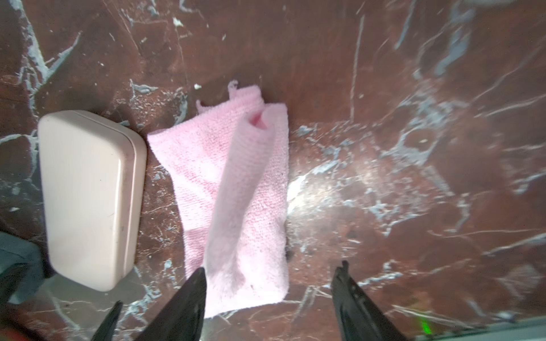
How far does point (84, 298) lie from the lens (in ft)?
0.848

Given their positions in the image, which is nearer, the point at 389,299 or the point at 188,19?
the point at 188,19

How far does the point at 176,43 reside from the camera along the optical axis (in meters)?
0.138

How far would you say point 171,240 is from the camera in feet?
0.666

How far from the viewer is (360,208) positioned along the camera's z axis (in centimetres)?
16.2

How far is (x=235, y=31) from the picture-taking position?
13.1 cm

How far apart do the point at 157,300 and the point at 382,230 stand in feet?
0.884

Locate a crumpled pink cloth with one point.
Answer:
[236, 200]

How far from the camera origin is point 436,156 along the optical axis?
5.51 inches

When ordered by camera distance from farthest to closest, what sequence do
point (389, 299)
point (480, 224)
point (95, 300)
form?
point (95, 300) → point (389, 299) → point (480, 224)

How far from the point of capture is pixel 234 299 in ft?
0.540

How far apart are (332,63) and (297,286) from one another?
195 mm

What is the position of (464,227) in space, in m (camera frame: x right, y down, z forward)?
(0.159, 0.045, 0.155)

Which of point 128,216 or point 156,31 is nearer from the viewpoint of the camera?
point 156,31

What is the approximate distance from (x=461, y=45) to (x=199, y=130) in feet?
0.578

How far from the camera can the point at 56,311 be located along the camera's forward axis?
278 mm

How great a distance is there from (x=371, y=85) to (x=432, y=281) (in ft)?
0.578

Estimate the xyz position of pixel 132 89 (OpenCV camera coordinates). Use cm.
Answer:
(-11.0, -5.9, 15.5)

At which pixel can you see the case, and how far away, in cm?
[88, 200], 15.8 cm
